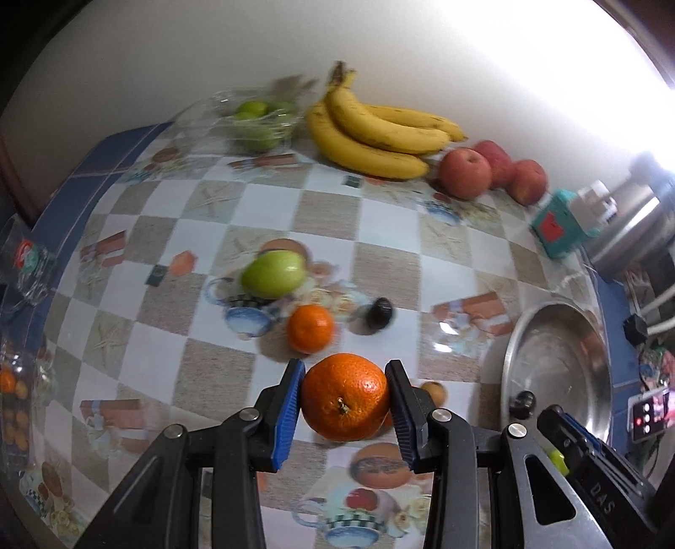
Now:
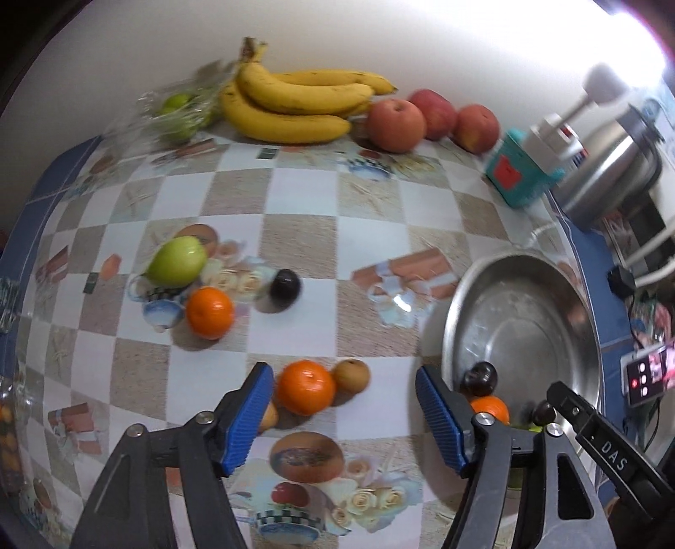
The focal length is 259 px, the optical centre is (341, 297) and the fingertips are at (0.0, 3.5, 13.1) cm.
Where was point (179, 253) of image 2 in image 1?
[279, 266]
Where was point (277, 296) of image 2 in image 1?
[372, 320]
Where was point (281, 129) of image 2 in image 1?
[367, 160]
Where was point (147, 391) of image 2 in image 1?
[223, 397]
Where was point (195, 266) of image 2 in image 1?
[295, 282]
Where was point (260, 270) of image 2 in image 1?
[353, 294]
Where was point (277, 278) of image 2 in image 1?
[377, 305]
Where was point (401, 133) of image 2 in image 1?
[471, 183]
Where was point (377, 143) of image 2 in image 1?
[449, 188]
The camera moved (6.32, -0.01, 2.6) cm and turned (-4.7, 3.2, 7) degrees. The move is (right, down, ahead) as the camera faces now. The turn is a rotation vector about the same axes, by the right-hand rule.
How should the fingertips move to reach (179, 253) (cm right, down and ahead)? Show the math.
Same point in image 1: (279, 266)
Lens distortion: too large to triangulate
Depth by eye ≈ 16.8 cm
Right of the camera ≈ -12.3 cm
Down from the camera ≈ -3.3 cm
From the fingertips = (right, down, depth) - fingertips = (-12.3, -3.3, 16.8) - (0.0, 3.5, 13.1) = (-12.3, -6.8, 3.7) cm
Between the fingers? no
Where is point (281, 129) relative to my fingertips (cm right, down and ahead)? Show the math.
Same point in image 1: (367, 160)
Lens distortion: too large to triangulate
Depth by eye ≈ 24.4 cm
Right of the camera ≈ -6.8 cm
Down from the camera ≈ -19.0 cm
From the fingertips = (right, down, depth) - fingertips = (-6.8, -19.0, 24.4) - (0.0, 3.5, 13.1) = (-6.8, -22.5, 11.3) cm
Between the fingers? no
